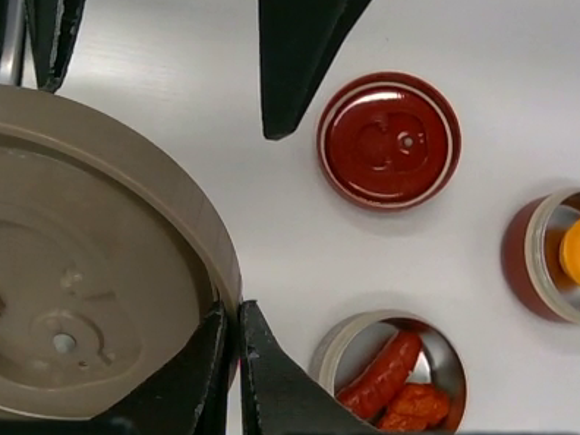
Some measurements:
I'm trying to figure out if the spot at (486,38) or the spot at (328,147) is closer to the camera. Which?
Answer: The spot at (328,147).
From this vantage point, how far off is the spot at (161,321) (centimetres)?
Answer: 14.8 centimeters.
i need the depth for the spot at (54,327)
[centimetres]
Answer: 15.3 centimeters.
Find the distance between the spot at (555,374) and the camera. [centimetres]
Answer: 51.8 centimeters.
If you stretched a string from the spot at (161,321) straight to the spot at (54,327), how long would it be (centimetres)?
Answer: 3.2 centimeters.
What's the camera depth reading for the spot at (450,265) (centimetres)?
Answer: 50.9 centimeters.
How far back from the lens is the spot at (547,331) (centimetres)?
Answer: 52.3 centimeters.
